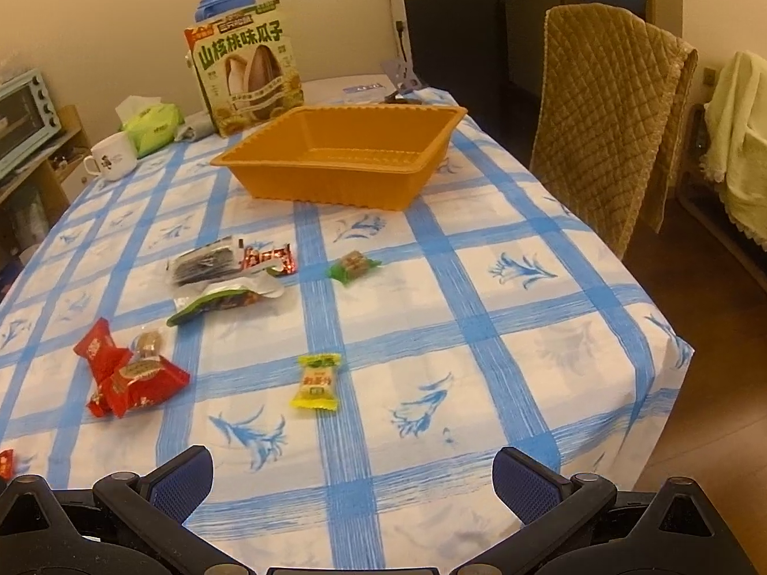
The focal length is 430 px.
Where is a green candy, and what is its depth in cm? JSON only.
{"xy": [351, 267], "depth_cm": 37.8}
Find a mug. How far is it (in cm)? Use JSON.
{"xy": [111, 159], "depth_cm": 71.0}
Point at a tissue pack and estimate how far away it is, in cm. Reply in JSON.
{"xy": [152, 121], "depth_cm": 79.2}
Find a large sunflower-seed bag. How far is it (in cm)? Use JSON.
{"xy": [247, 72], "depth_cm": 69.2}
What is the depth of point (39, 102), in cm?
108.4
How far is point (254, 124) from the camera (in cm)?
77.5
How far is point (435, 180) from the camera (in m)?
0.492
